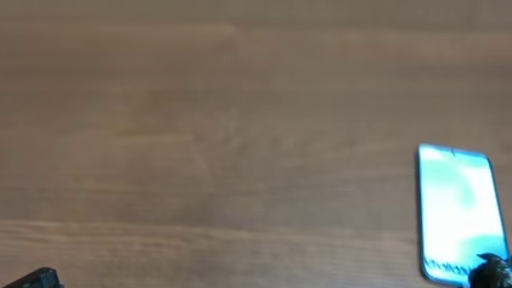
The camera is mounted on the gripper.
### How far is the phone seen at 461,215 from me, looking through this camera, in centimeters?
37.7

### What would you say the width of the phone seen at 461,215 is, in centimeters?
8.1

